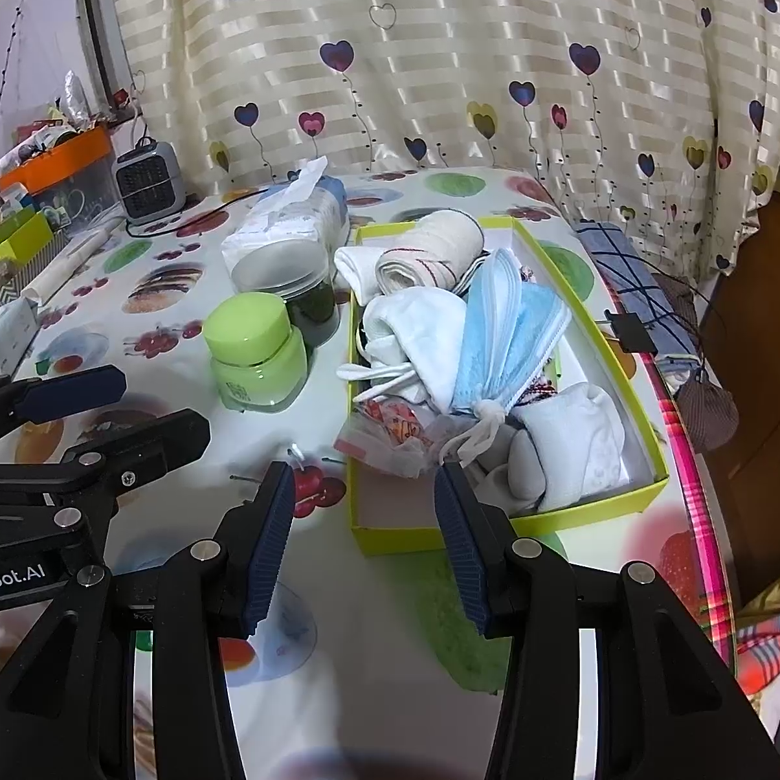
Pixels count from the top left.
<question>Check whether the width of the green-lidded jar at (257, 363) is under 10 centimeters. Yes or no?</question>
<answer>Yes</answer>
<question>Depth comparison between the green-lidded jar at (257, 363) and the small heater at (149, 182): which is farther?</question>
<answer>The small heater</answer>
